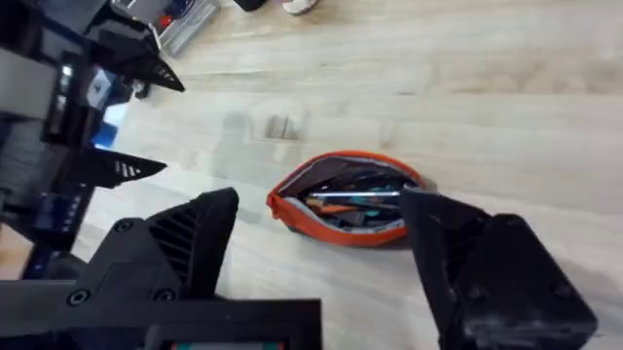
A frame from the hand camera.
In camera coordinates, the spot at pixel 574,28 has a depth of 43.0 cm.
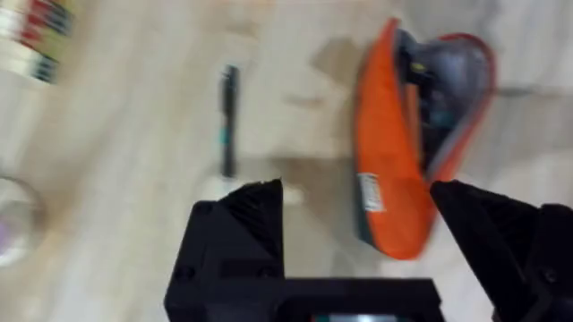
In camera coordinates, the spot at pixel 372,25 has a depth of 38.6 cm.
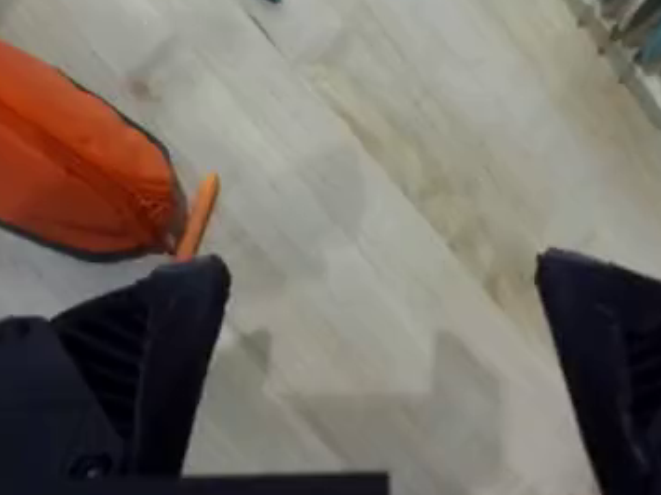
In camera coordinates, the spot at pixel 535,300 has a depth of 43.7 cm.
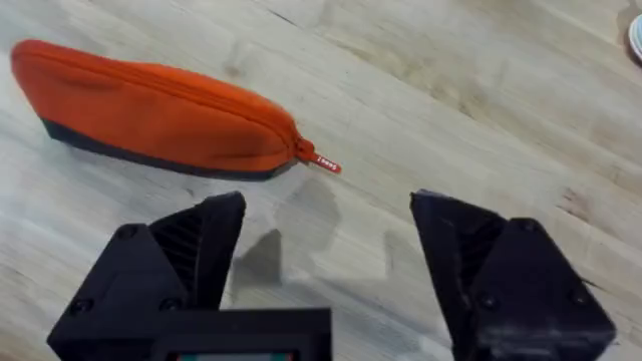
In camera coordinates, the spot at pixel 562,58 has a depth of 43.0 cm.
